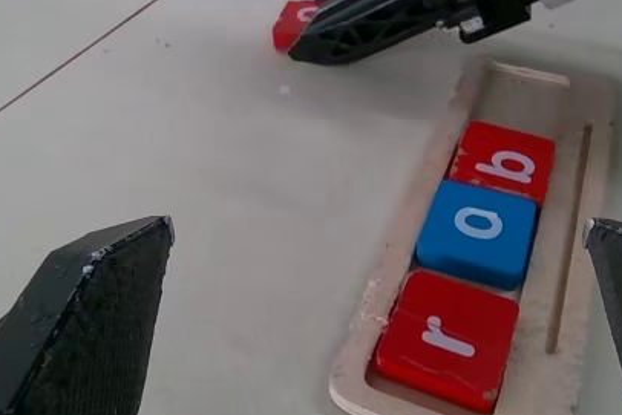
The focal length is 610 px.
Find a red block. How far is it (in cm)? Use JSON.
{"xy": [445, 345], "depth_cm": 16.0}
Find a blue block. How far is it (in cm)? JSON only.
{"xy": [475, 238], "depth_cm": 18.7}
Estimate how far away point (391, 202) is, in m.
0.211
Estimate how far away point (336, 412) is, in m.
0.161
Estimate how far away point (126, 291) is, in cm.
8.0
